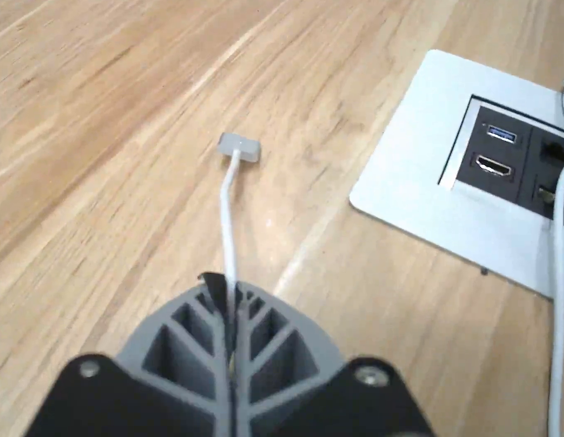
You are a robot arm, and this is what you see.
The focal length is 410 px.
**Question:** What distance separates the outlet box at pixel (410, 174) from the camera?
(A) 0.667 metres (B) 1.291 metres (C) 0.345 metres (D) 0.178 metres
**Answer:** D

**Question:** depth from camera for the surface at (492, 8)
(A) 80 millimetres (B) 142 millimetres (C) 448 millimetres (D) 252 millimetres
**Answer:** D

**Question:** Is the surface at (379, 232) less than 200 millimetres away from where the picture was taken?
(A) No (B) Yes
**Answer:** B

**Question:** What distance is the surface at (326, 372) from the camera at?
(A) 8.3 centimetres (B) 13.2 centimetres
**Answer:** A

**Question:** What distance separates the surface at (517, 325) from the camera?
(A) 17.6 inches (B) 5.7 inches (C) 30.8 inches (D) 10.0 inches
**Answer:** B

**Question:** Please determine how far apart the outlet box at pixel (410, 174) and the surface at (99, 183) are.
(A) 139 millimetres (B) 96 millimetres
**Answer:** A

